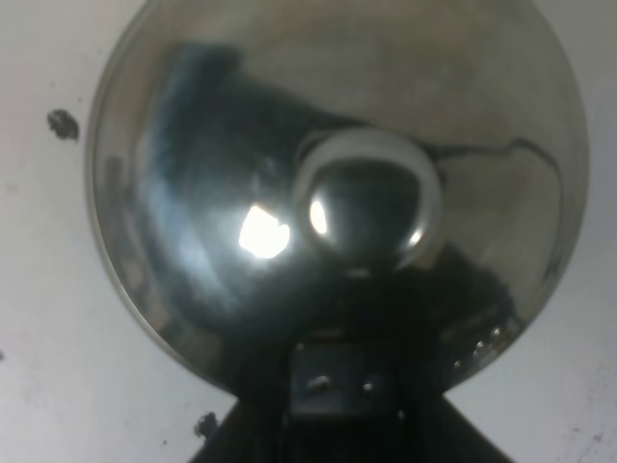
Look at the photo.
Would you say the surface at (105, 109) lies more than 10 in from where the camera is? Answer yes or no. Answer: no
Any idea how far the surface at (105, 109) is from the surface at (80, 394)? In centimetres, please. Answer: Around 8.8 cm.
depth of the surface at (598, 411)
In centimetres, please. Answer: I'd say 20.7 cm.
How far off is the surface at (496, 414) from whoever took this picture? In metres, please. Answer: 0.090 m or so.
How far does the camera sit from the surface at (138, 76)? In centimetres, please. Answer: Around 17.6 cm.
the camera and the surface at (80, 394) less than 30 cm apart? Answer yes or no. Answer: yes
